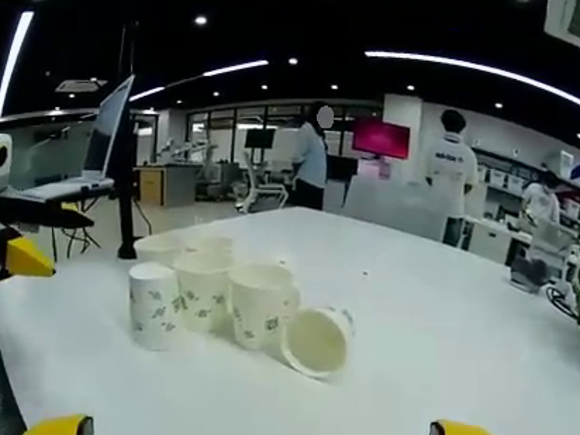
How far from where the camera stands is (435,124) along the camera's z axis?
473.8 centimetres

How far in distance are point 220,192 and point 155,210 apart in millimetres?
1345

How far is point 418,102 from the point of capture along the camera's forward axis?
4722mm

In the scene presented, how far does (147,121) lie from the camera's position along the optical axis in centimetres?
525.7

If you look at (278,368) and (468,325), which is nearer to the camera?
(278,368)

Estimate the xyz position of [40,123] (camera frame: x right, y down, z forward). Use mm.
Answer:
(-4702, -2195, 4104)

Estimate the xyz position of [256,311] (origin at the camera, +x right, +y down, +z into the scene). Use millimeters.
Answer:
(-34, 99, 299)

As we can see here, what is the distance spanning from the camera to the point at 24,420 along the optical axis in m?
0.132

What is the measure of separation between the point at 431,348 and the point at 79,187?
69.7 cm

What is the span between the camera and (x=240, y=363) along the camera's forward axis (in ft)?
0.931

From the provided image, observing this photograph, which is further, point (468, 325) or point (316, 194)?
point (316, 194)

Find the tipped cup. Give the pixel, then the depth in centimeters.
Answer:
[317,338], 27.8 centimeters

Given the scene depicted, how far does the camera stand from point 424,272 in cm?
68.3

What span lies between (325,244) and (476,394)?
22.95 inches

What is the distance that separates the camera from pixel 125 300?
1.250 ft

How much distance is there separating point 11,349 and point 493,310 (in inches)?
32.34

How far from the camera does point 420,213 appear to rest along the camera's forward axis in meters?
1.171

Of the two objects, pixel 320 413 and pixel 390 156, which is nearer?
pixel 320 413
